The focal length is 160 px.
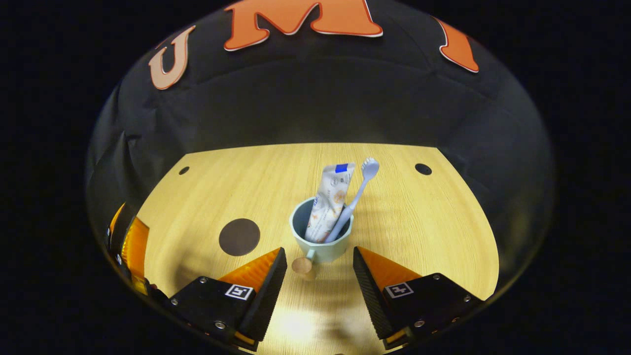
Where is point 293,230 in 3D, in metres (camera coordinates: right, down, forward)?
(-0.027, 0.065, 0.178)

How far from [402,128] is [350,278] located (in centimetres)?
45.7

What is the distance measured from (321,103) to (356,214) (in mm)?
320

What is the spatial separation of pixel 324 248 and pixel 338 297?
0.120 m

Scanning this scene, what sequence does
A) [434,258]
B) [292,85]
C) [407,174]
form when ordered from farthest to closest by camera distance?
[407,174], [292,85], [434,258]

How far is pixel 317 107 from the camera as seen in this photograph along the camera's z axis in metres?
0.380

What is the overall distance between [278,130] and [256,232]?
350 mm

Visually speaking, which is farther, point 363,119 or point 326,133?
point 326,133

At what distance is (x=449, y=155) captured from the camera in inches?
17.37

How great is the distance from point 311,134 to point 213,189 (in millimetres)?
351

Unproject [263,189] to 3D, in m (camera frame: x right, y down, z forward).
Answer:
(-0.129, 0.021, 0.373)

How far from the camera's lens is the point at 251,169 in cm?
43.6

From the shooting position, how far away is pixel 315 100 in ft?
1.182

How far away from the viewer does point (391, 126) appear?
40.3 centimetres

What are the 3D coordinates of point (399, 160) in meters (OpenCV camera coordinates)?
(0.245, -0.073, 0.420)

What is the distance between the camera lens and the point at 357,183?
366 millimetres

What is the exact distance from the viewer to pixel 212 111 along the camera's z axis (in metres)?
0.370

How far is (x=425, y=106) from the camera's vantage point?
12.21 inches

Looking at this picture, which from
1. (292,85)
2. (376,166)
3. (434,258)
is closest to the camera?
(376,166)

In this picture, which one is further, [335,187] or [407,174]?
[407,174]

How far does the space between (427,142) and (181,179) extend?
89.7cm

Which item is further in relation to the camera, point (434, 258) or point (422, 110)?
point (422, 110)

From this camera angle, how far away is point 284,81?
12.12 inches
